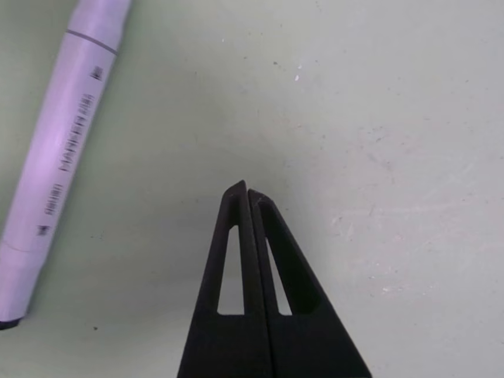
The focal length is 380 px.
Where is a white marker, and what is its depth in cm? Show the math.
Location: (90, 41)
Edges: (28, 153), (75, 168)
Size in pixels = sqrt((75 - 28)^2 + (168 - 153)^2) = 49 px
True size ≈ 1.8 cm
Distance from the camera = focal length * true size / size in pixels = 380 * 1.8 / 49 = 14.0 cm
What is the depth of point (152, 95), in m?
0.145
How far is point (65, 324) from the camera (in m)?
0.162
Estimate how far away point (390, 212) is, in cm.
14.5
